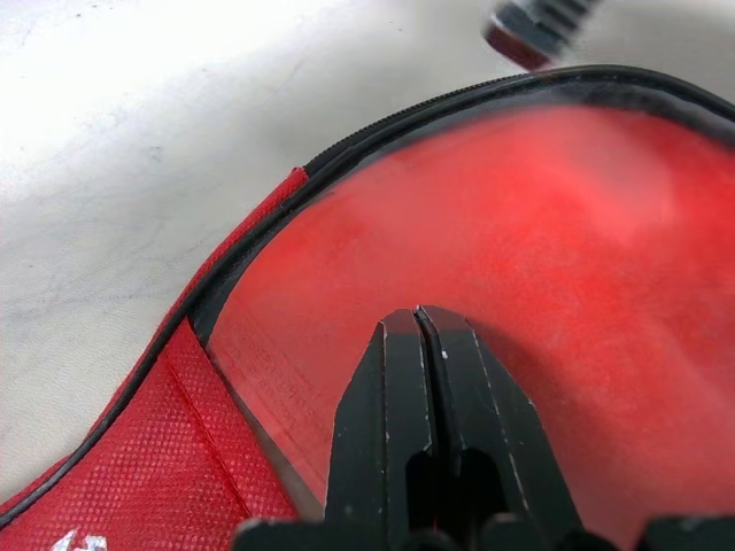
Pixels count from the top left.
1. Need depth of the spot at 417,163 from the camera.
12.8 centimeters
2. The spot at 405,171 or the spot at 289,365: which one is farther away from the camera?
the spot at 405,171
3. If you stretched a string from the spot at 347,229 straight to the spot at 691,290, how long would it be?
8.5 centimeters
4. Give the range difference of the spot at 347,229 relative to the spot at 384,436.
5.8 centimeters
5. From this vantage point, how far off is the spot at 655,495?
8.8 centimeters
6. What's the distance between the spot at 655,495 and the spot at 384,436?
6.3 centimeters
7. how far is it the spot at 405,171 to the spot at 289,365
6.2 centimeters
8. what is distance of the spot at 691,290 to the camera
10.6 centimeters
